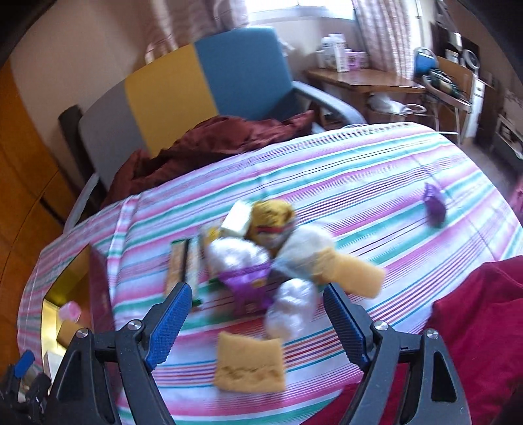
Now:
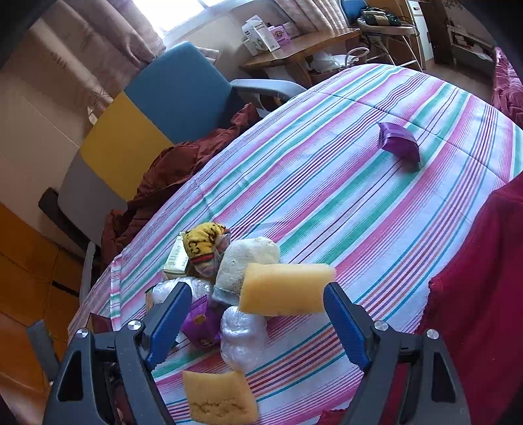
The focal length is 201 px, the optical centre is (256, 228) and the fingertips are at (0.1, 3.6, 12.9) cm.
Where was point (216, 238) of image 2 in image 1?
[289, 217]
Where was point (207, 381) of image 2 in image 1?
[249, 345]
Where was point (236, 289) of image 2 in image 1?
[302, 265]
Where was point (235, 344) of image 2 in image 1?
[292, 313]
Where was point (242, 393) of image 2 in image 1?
[280, 361]
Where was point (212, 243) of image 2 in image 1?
[284, 220]
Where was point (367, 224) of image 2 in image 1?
[399, 251]
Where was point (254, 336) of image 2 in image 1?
[308, 309]
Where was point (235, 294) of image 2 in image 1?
[299, 269]
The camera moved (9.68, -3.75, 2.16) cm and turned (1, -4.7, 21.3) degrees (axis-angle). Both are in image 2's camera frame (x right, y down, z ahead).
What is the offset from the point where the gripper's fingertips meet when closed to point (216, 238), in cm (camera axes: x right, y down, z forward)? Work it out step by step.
Match in image 1: (289, 217)
Lens distortion: small
With the camera's turn undone = (289, 217) rotated by (-1, 4.7, -21.3) degrees = (300, 206)
Disparity in x = 300 - 216 = 84 px
Pixels from centre = 300 - 256 = 44 px
Depth = (focal length * move right - pixels from centre * move ahead) / disparity = (201 * 9.68 - 44 * 2.16) / 84 = (1945.68 - 95.04) / 84 = 1850.64 / 84 = 22.0 cm
Right of the camera = (x - centre x) * depth / focal length = (216 - 256) * 22.0 / 201 = -4.4 cm
Down from the camera = (y - centre y) * depth / focal length = (238 - 228) * 22.0 / 201 = 1.1 cm
From the fingertips = (right, down, depth) - fingertips = (-4.4, 1.1, 22.0) - (0.1, 3.6, 12.9) = (-4.5, -2.5, 9.1) cm
Between the fingers? no
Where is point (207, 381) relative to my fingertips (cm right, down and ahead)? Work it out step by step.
Match in image 1: (249, 345)
Lens distortion: too large to triangulate
Depth ~ 14.7 cm
Right of the camera ~ -4.7 cm
Down from the camera ~ 14.6 cm
From the fingertips = (right, down, depth) - fingertips = (-4.7, 14.6, 14.7) - (0.1, 3.6, 12.9) = (-4.8, 11.0, 1.8) cm
Between the fingers? no
